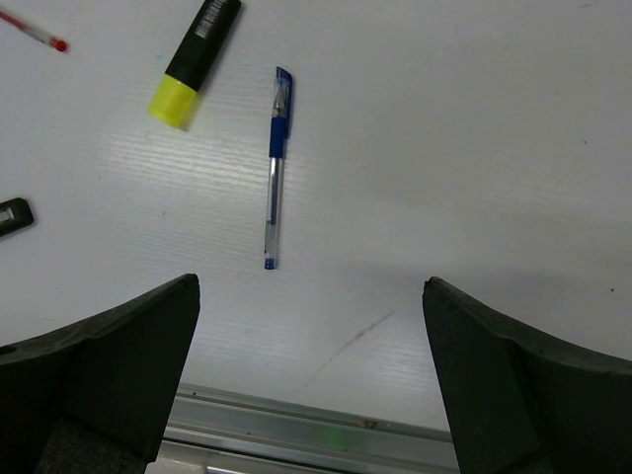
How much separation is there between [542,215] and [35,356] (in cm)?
29.6

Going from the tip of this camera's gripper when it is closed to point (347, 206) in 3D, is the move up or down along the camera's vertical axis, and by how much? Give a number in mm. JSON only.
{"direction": "up", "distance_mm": 39}

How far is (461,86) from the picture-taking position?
27.4 centimetres

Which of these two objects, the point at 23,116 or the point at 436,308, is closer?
the point at 436,308

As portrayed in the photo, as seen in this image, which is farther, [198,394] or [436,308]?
[198,394]

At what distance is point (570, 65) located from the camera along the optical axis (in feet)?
0.871

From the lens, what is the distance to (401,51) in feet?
0.905

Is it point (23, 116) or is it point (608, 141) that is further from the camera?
point (23, 116)

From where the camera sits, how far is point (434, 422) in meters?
0.297

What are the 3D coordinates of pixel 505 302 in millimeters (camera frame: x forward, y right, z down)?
(284, 133, 50)

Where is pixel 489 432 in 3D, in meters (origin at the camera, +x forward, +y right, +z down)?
(0.089, 0.038, 0.046)

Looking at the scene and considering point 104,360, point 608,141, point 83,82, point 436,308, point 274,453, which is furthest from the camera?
point 274,453

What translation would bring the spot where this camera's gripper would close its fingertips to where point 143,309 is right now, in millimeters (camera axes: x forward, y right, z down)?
(-44, -44, 2)

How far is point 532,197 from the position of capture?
0.904 feet

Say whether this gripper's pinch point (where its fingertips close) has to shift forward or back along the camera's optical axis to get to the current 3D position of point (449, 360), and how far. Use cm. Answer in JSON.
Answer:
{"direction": "back", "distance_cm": 3.3}

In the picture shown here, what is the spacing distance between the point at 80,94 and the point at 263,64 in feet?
0.488

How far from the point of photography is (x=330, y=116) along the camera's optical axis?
0.935ft

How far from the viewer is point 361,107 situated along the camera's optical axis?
0.926ft

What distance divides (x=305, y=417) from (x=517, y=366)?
0.893 feet

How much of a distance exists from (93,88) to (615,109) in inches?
15.19

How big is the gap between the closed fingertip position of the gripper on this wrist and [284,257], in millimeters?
150

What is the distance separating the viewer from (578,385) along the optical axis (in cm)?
5.8

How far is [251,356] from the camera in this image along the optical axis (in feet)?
1.010

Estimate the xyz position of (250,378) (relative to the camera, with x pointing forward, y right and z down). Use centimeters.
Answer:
(31.0, -6.0, 11.6)

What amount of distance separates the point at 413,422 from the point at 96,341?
0.275 metres

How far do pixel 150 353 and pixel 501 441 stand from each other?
92 millimetres

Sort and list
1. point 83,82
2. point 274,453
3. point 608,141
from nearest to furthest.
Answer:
point 608,141 → point 83,82 → point 274,453
